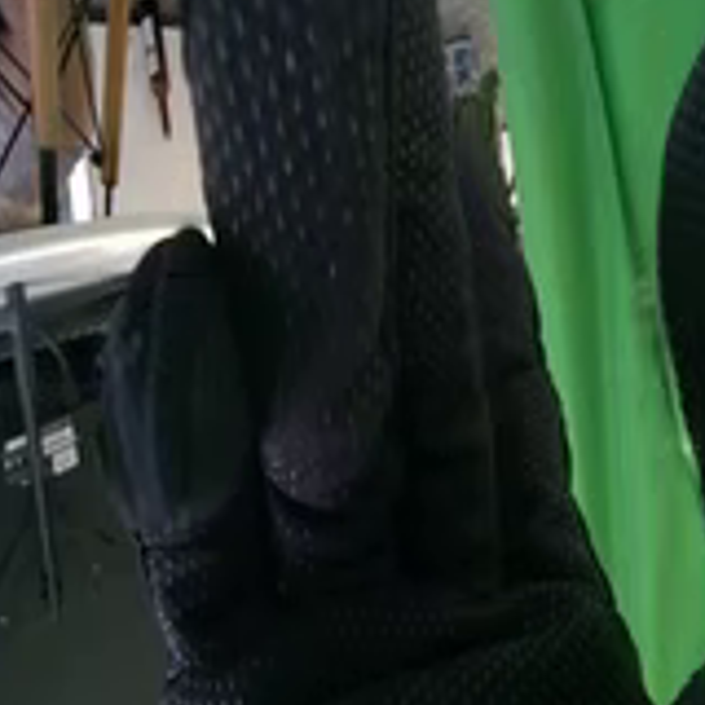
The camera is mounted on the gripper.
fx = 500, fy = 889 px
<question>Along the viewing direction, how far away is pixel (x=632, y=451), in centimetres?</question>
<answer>Around 115.5 centimetres.</answer>
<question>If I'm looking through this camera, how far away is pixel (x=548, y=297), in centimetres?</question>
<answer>Looks like 126.0 centimetres.</answer>
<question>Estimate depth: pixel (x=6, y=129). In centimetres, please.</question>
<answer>Maybe 84.5 centimetres.</answer>
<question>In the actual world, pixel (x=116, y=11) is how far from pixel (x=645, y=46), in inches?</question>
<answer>About 42.5 inches apart.</answer>
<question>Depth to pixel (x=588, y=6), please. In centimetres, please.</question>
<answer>Close to 115.2 centimetres.</answer>
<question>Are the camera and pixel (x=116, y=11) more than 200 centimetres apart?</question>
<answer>No.</answer>
